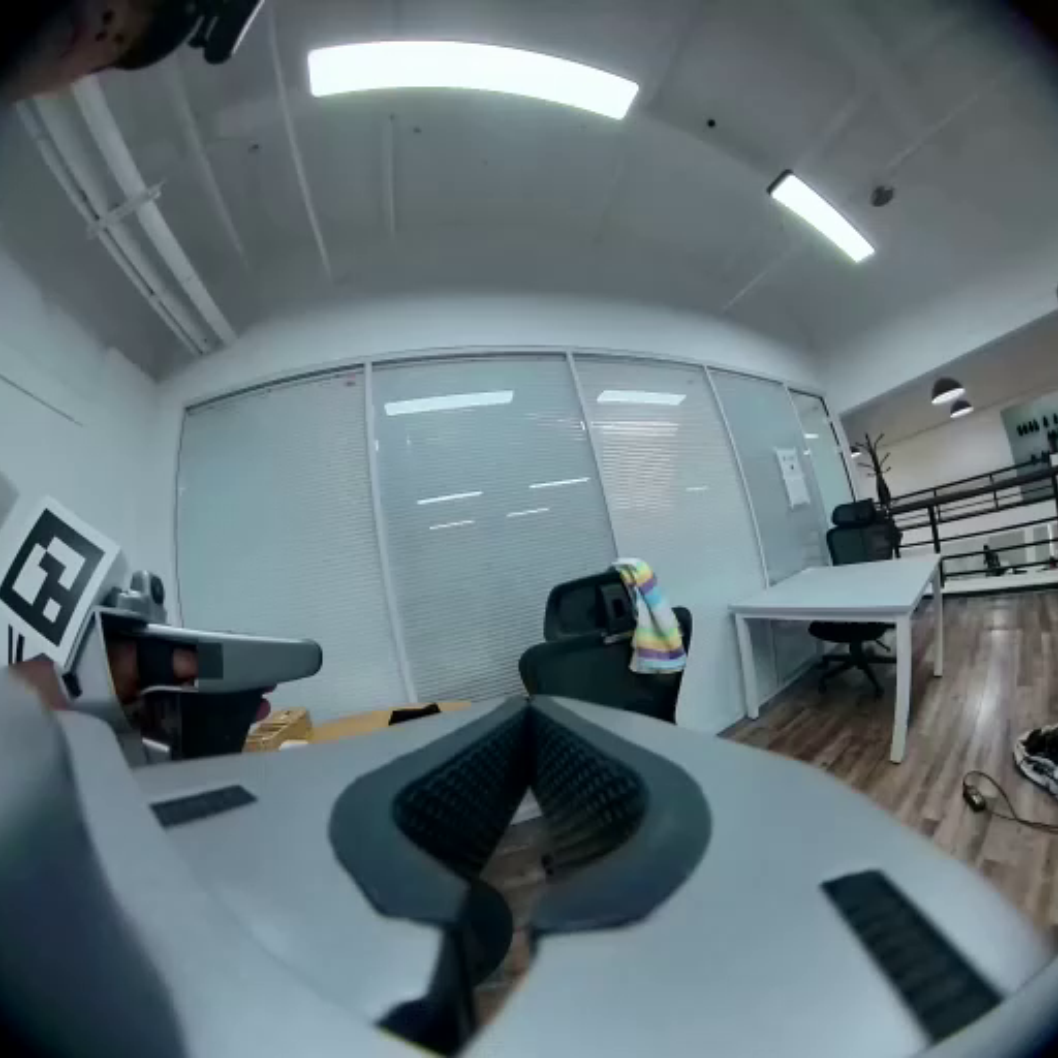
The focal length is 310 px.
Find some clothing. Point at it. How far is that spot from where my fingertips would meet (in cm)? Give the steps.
Where the fingertips would meet: at (518, 684), depth ≈ 10.7 cm
Clothing: at (654, 614), depth ≈ 69.1 cm
Ahead = object depth - fingertip depth = 69.1 - 10.7 = 58.4 cm
Right of the fingertips ≈ 27.7 cm
Down from the fingertips ≈ 12.6 cm
Distance = sqrt(ahead^2 + right^2 + down^2) = sqrt(58.4^2 + 27.7^2 + 12.6^2) = 65.9 cm
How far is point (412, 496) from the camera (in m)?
1.302
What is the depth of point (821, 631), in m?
1.467
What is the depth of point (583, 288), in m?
1.726
